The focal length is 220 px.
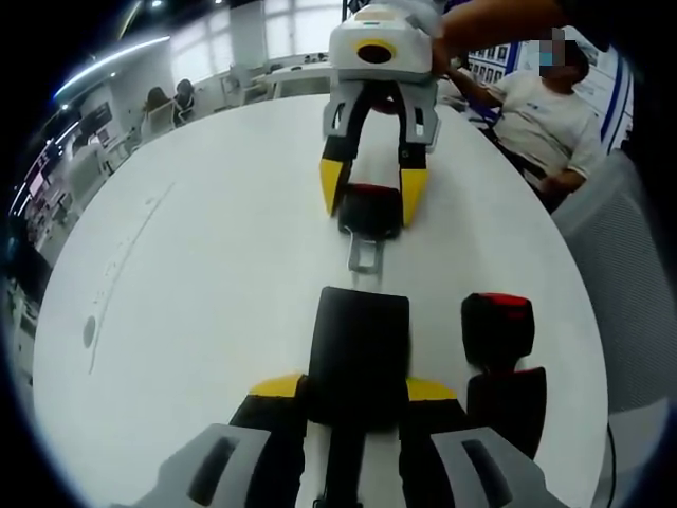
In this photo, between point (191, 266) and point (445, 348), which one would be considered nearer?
point (445, 348)

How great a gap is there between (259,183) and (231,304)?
0.15 metres

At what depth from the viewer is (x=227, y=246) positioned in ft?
0.60

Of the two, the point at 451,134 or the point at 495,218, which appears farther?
the point at 451,134

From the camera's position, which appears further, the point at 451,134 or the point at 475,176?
the point at 451,134

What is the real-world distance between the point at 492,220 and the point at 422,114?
136 mm

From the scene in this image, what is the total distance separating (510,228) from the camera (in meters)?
0.20

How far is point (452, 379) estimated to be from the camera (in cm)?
12.5

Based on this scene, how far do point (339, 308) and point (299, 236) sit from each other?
3.65 inches

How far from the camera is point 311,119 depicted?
1.166ft

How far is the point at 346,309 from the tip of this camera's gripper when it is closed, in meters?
0.04

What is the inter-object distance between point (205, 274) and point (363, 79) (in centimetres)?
22.1

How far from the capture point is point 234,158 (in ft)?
0.90

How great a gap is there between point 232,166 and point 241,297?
216 millimetres

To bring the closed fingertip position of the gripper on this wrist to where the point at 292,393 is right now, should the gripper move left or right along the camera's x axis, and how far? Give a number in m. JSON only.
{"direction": "left", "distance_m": 0.028}

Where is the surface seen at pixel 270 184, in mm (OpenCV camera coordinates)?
(-89, -101, 230)

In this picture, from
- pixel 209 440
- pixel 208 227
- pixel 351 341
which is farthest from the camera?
pixel 208 227

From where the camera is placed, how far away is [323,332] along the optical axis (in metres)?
0.11

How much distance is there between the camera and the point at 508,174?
274mm

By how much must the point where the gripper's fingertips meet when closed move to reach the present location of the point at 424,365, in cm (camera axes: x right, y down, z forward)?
(4.5, 0.1, 1.5)

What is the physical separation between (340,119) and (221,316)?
0.19 metres

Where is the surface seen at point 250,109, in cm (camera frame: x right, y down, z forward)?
(-27.0, -45.1, 45.3)

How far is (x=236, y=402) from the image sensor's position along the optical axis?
114 millimetres

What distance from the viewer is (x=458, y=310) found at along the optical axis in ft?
0.50

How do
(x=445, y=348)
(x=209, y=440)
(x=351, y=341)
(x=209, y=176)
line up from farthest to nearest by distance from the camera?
(x=209, y=176) → (x=445, y=348) → (x=351, y=341) → (x=209, y=440)

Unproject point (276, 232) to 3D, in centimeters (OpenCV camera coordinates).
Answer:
(-6.4, -3.7, 19.0)

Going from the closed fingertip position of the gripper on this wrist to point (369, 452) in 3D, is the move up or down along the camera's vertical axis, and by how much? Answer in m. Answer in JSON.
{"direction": "down", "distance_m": 0.046}
